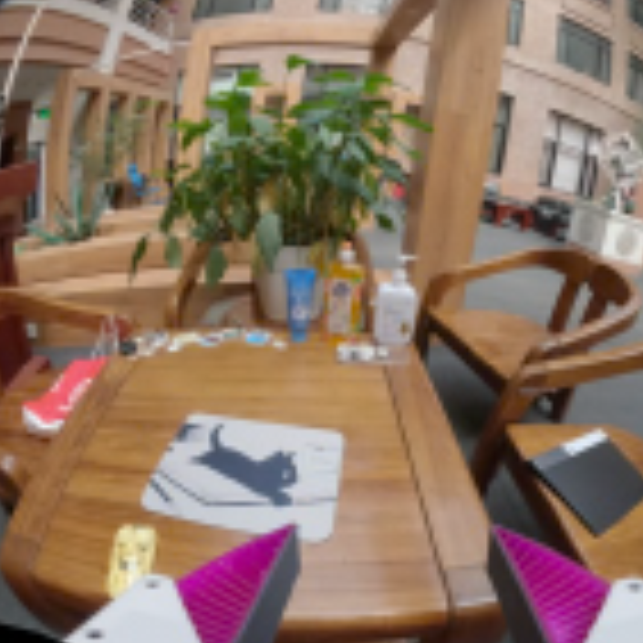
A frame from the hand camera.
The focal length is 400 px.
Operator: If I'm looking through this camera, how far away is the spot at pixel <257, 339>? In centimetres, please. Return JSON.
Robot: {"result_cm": 86.6}
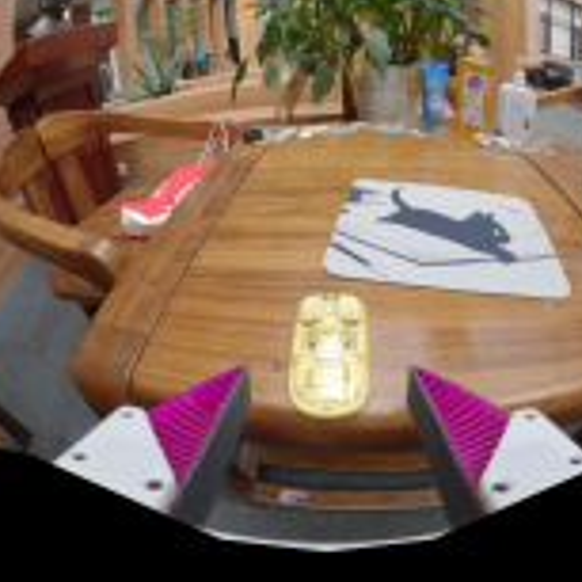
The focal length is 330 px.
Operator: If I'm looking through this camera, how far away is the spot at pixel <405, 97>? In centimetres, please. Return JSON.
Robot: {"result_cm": 90.0}
